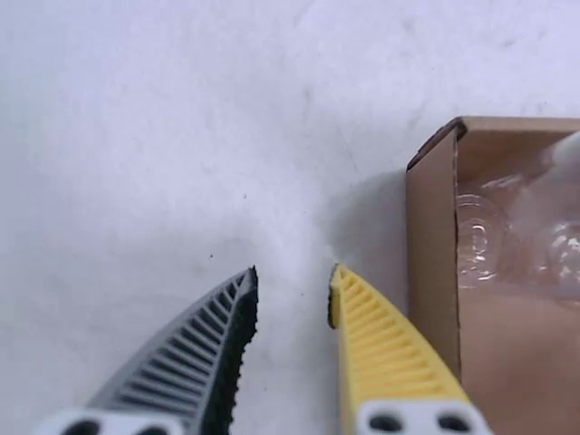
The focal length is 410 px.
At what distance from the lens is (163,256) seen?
0.15 m

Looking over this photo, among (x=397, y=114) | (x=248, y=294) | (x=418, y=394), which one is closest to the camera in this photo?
(x=418, y=394)

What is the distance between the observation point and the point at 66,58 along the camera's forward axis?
15.9 centimetres

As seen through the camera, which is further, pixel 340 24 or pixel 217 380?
pixel 340 24

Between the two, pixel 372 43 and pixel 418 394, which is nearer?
pixel 418 394

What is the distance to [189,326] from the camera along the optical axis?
0.10m

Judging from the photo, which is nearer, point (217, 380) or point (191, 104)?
point (217, 380)

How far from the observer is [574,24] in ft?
0.57

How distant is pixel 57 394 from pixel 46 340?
1.9 centimetres

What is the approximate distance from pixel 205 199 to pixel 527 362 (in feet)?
0.44

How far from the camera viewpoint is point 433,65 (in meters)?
0.17

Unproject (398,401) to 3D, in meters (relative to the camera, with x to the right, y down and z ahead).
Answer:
(0.022, 0.036, 0.080)

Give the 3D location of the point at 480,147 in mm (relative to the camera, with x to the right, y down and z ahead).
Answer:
(60, -20, 125)

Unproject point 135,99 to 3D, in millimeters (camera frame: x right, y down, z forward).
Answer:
(-56, -44, 159)

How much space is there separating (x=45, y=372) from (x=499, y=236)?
173mm

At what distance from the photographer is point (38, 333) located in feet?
0.48

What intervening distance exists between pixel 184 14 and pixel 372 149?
3.62 inches

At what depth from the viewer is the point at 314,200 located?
158 mm

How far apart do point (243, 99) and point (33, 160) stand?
0.08 m

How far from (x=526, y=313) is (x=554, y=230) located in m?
0.03

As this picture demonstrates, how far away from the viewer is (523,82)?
170mm

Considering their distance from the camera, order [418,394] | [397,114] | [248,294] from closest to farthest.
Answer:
[418,394] < [248,294] < [397,114]

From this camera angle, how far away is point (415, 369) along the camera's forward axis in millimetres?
90
